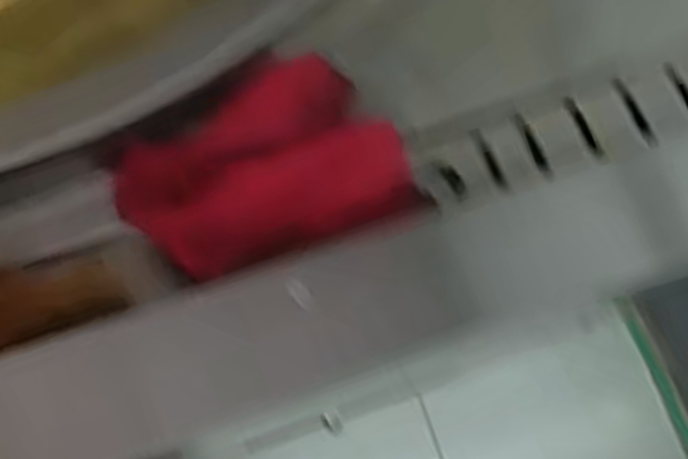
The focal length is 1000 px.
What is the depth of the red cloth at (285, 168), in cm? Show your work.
Endpoints: (120, 215), (385, 121)
Actual size ~ 15.7 cm
Size in pixels = sqrt((385 - 120)**2 + (215 - 121)**2) = 281 px
Distance = focal length * actual size / size in pixels = 1000 * 15.7 / 281 = 55.9 cm
